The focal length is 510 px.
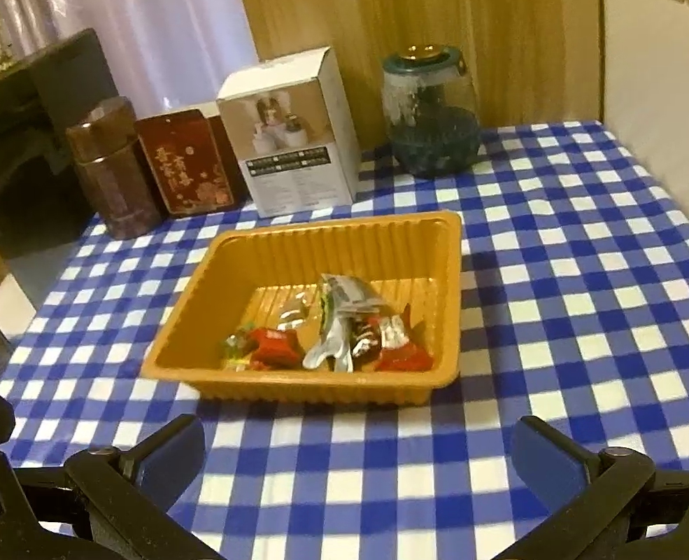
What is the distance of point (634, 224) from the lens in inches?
21.09

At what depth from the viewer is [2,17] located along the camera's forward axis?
4.308ft

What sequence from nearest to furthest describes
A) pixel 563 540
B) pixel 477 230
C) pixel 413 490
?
pixel 563 540, pixel 413 490, pixel 477 230

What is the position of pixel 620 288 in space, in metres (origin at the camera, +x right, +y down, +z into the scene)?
(0.272, 0.007, 0.468)

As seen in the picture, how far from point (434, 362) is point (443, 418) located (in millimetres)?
53

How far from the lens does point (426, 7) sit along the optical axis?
648 mm

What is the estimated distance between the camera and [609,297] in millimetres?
464

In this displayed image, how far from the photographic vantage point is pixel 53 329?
0.616 metres

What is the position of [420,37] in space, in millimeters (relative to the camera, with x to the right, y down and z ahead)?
(105, -342, 677)

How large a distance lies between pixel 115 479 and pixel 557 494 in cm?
8.6

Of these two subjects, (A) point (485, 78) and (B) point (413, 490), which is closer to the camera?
(B) point (413, 490)

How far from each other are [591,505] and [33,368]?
0.656m

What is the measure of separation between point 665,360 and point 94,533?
0.454 m

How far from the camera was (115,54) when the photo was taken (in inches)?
58.17

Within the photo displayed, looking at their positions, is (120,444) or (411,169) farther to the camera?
(411,169)

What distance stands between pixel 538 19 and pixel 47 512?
2.557 ft

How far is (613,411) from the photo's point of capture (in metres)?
0.370

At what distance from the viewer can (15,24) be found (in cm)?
132.0

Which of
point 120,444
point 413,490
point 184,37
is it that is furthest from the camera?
point 184,37

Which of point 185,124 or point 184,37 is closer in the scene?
point 185,124

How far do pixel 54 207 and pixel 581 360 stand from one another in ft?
3.223

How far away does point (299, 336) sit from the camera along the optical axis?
20.47 inches

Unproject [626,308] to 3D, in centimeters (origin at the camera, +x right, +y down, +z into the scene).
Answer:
(26.9, 2.6, 44.9)
